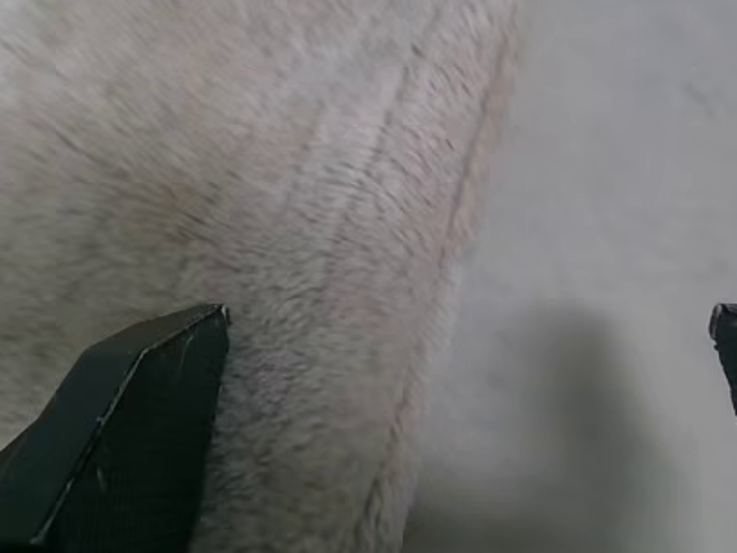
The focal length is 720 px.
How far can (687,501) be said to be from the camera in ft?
0.360

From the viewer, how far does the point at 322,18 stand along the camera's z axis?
5.23 inches

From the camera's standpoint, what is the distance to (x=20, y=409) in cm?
9.3

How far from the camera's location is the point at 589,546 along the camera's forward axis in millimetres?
105

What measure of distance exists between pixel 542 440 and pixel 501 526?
0.050 ft

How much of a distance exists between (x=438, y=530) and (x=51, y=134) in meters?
0.084

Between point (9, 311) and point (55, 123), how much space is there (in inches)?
1.32

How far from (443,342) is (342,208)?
26 millimetres

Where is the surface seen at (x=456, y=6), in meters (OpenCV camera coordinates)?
(0.017, -0.054, 0.141)

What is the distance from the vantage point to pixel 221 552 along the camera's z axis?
0.280ft

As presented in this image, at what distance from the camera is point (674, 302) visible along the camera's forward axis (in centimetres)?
12.7

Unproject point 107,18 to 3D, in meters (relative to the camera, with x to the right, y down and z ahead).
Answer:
(-0.047, -0.047, 0.130)

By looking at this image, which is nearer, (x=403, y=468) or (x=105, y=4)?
(x=403, y=468)

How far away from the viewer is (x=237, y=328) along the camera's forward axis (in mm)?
101

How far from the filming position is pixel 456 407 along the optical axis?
0.109 m

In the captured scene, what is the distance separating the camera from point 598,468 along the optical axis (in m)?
0.111

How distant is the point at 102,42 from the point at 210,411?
0.074 metres

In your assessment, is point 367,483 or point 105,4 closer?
point 367,483

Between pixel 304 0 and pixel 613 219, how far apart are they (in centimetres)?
7.2

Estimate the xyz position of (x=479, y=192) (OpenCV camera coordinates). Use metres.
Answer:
(0.020, -0.015, 0.126)
